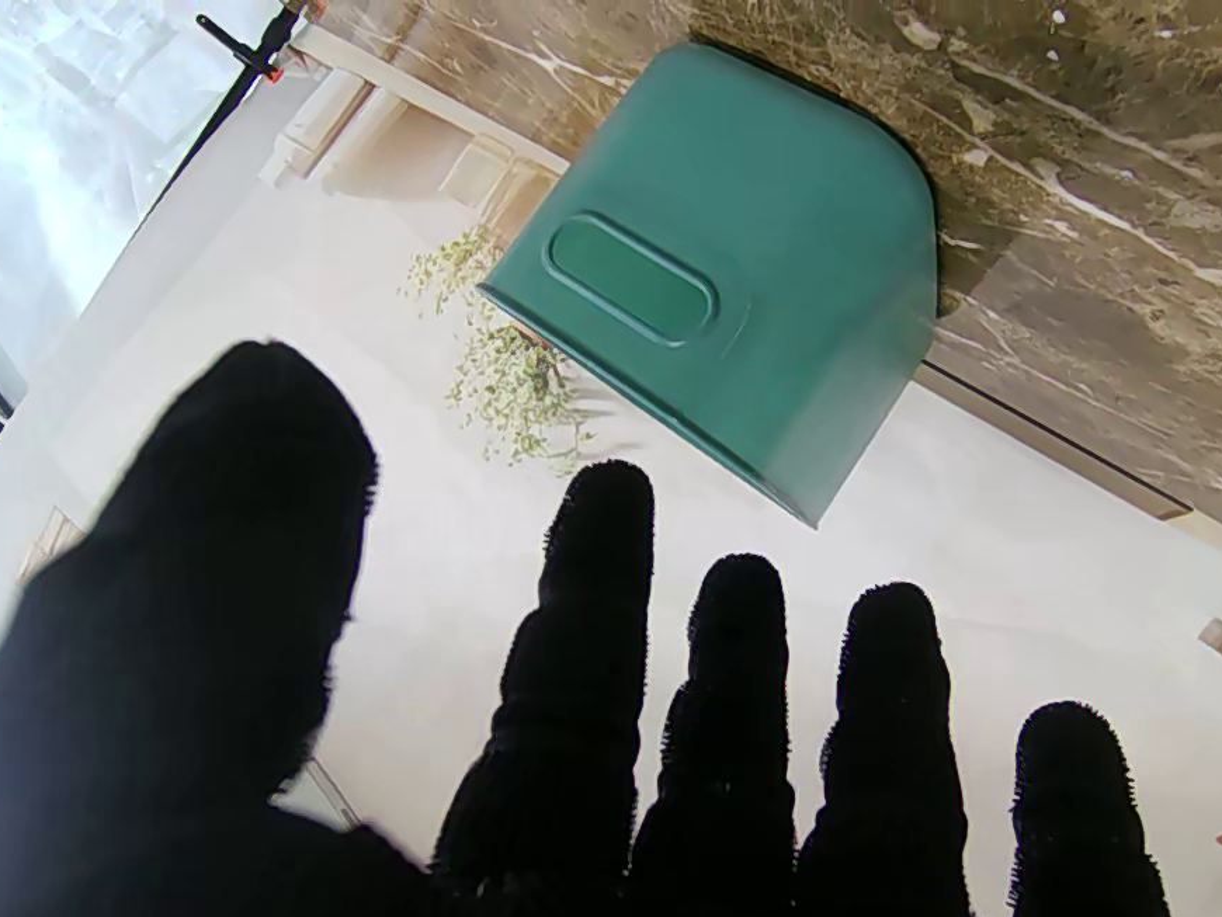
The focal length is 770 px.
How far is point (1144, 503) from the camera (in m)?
0.543
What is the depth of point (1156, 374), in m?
0.347
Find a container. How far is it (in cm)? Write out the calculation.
Position in the image: (739, 282)
Opposite edges: (643, 411), (857, 106)
Apparent size = √((857 − 643)² + (411 − 106)²) = 373 px
Physical size ≈ 14.8 cm
Depth = focal length × physical size / apparent size = 770 × 14.8 / 373 = 30.6 cm
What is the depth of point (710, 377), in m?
0.295
